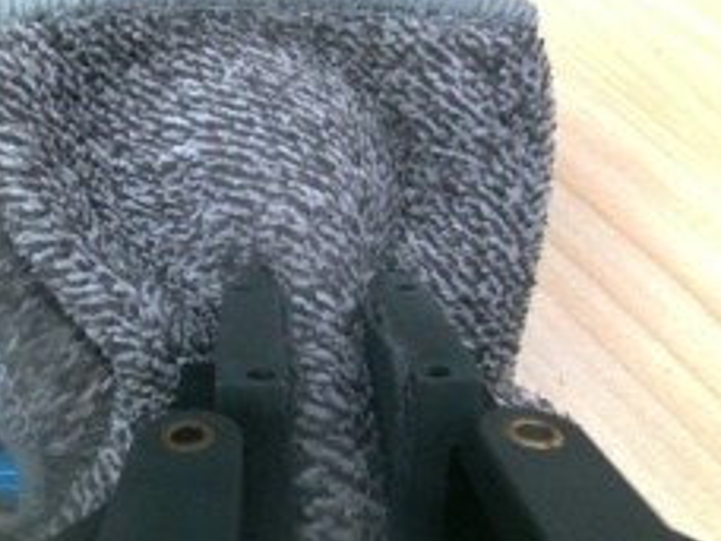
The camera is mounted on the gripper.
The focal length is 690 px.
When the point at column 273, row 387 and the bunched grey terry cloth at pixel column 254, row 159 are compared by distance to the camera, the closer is the point at column 273, row 387.
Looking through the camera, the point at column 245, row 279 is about 8.9 centimetres away.
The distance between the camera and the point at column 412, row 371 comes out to 7.3 centimetres.
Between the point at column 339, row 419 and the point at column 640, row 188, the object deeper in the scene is the point at column 640, row 188.
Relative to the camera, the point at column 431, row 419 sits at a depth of 7.3 centimetres.
